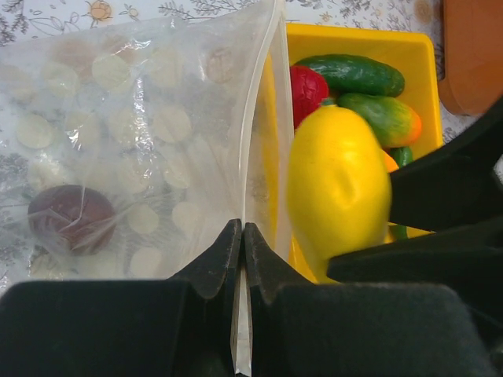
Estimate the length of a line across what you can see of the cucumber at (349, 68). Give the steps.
True span: about 4.2 cm
Edges: (349, 92), (350, 55)
Span in pixels = sqrt((350 - 349)^2 + (92 - 55)^2) = 37 px
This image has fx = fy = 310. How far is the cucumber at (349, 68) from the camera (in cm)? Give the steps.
Distance from the camera = focal length * true span / span in pixels = 310 * 4.2 / 37 = 35.2 cm
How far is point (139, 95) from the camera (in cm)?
30.1
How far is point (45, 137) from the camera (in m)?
0.27
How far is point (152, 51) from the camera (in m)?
0.31
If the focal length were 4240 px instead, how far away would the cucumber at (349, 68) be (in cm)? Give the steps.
Distance from the camera = focal length * true span / span in pixels = 4240 * 4.2 / 37 = 481.3 cm
